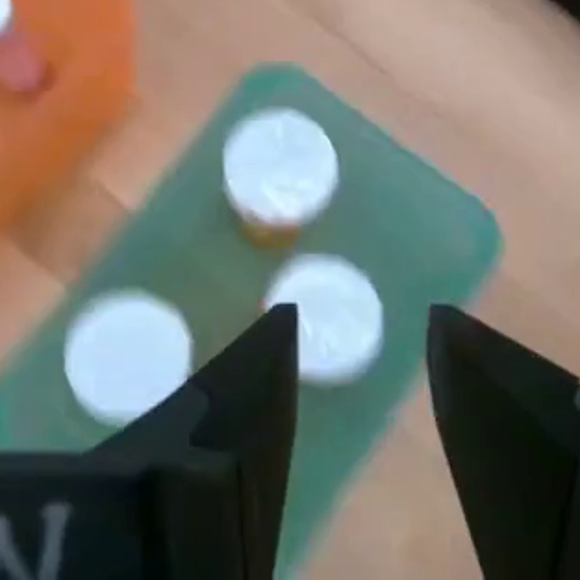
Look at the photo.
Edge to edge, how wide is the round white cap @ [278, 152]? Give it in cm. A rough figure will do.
5 centimeters
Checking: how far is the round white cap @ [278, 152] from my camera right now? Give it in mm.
246 millimeters
